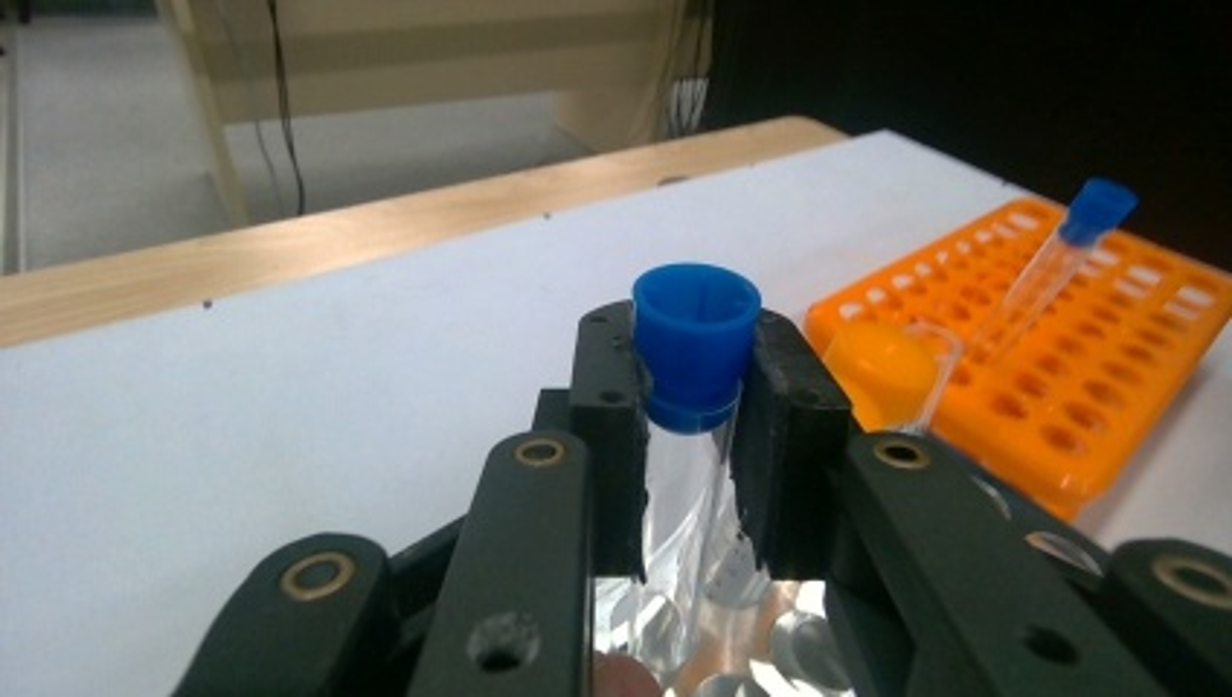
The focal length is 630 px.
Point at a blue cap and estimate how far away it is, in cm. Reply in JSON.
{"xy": [695, 300], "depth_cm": 11.4}
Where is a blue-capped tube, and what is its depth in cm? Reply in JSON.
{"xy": [1105, 201], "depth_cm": 20.7}
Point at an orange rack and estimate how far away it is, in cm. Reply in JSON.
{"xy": [1050, 413], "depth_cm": 24.0}
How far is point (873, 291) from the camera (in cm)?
29.8
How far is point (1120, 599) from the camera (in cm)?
5.8
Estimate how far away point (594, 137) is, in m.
2.13
